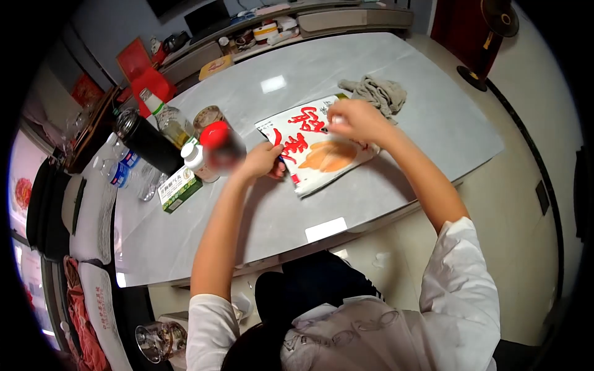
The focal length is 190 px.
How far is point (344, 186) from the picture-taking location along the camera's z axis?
0.368 metres

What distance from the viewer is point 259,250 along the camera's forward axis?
13.70 inches

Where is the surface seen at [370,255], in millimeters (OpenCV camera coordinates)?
(304, 263, 738)

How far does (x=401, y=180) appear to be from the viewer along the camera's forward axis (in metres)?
0.351

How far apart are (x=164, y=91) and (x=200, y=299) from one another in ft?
5.704

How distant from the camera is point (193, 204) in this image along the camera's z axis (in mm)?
413

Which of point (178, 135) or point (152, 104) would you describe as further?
point (178, 135)

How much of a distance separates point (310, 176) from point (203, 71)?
1406 millimetres

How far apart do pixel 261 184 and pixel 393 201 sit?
0.900ft

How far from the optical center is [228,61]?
3.543 feet

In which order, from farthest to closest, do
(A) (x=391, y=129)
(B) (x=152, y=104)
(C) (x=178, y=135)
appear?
(C) (x=178, y=135) > (B) (x=152, y=104) > (A) (x=391, y=129)

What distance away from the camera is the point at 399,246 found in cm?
69.7

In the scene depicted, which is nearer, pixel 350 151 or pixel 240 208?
pixel 240 208

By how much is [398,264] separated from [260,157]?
28.06 inches

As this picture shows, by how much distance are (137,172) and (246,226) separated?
0.378 m

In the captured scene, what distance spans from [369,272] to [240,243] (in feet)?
1.963

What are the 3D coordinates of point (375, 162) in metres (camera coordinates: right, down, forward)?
(0.159, -0.066, 0.371)

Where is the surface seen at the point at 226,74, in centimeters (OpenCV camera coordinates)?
(-28.1, -46.7, 59.5)

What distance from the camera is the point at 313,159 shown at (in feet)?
1.228

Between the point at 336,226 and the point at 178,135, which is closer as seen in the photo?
the point at 336,226

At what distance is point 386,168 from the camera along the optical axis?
14.29 inches

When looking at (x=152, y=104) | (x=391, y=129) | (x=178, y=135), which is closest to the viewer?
(x=391, y=129)

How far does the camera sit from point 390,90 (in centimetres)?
37.3
